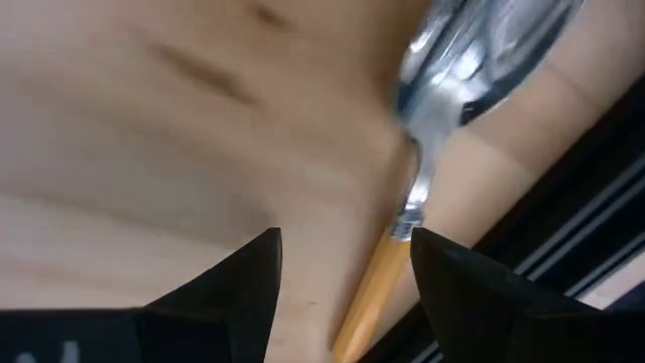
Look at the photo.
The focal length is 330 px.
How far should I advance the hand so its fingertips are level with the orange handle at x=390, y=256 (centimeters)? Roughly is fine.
3 centimeters
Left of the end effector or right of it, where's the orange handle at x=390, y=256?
right
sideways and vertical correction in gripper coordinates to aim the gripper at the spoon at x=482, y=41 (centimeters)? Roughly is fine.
right 4 centimeters, then up 6 centimeters
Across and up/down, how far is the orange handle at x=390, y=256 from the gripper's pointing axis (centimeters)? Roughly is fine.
right 2 centimeters, then down 3 centimeters
